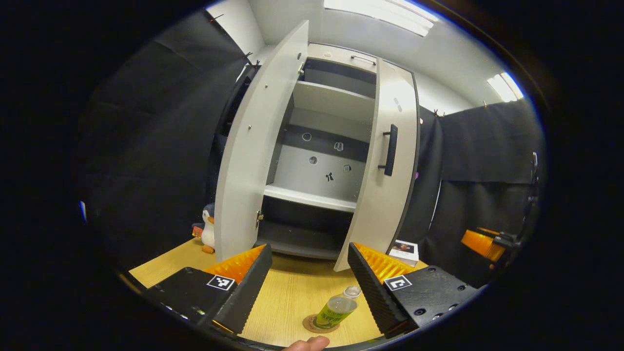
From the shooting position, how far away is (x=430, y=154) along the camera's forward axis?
941 mm

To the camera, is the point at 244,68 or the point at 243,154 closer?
the point at 243,154

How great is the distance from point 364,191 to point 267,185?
1.230 ft

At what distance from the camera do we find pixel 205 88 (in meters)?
0.600

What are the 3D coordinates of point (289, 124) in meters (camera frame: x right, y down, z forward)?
(-0.100, -0.285, 0.686)

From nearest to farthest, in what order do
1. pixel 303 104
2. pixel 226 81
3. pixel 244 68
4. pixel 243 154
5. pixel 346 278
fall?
pixel 243 154
pixel 346 278
pixel 303 104
pixel 226 81
pixel 244 68

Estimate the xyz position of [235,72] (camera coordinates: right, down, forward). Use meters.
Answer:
(-0.557, -0.872, 0.788)

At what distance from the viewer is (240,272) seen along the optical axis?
8.3cm

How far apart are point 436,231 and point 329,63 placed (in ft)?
4.810

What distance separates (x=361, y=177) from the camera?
71.9cm

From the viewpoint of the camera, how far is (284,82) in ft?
1.023

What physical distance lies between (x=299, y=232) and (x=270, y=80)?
1.904ft

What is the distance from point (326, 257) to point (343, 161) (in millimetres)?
473

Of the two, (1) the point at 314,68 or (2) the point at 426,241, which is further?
(2) the point at 426,241

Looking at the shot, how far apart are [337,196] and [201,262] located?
653 millimetres

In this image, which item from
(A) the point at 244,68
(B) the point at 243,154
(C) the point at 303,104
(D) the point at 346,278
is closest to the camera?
(B) the point at 243,154

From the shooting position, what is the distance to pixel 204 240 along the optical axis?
1.364 feet

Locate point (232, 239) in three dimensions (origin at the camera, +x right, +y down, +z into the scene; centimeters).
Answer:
(-13.6, 12.0, 22.5)

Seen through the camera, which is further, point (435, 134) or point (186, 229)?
point (435, 134)

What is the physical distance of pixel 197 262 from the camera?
0.338 meters

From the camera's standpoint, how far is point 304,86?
0.478 metres

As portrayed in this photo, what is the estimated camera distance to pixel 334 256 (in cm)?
44.5

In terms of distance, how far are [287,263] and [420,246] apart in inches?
47.68
